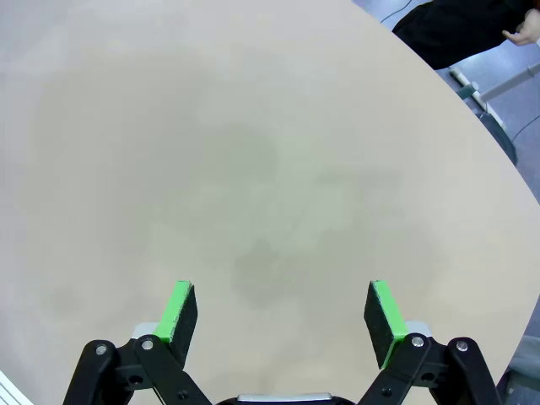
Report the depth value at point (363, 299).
I'd estimate 0.272 m.
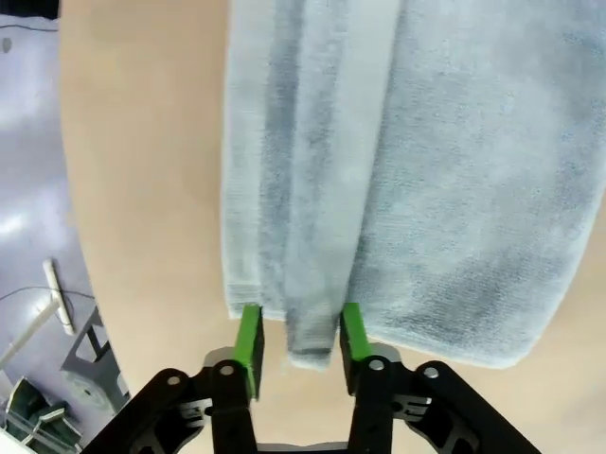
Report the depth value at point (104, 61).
I'd estimate 0.128 m.
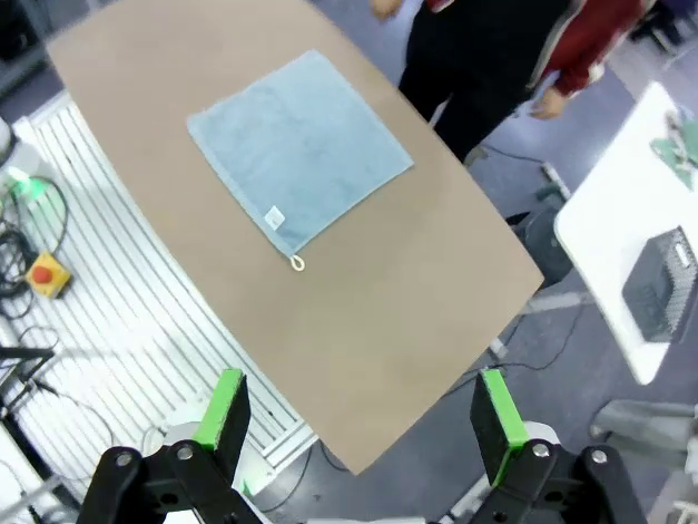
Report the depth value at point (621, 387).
I'd estimate 1.986 m.
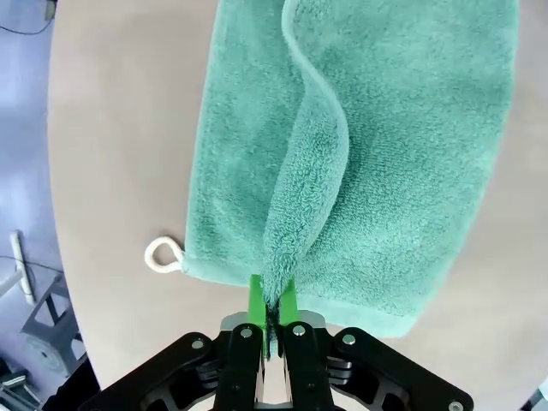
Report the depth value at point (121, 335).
I'd estimate 0.250 m.
